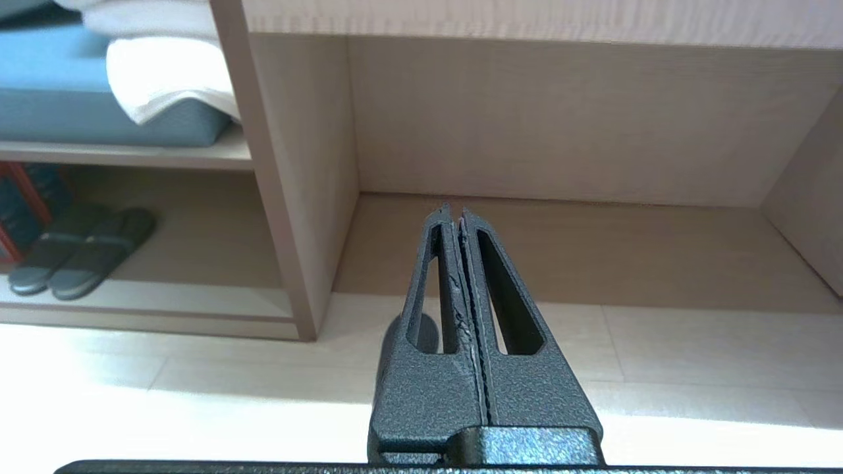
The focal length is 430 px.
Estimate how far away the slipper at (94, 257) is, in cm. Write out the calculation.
True size ~ 26.1 cm
Endpoints: (54, 296), (145, 209)
Size in pixels = sqrt((145 - 54)**2 + (296 - 209)**2) = 126 px
Distance from the camera = focal length * true size / size in pixels = 430 * 26.1 / 126 = 89.1 cm
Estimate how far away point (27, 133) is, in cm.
62.0
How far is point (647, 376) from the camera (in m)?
0.818
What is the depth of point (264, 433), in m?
0.734
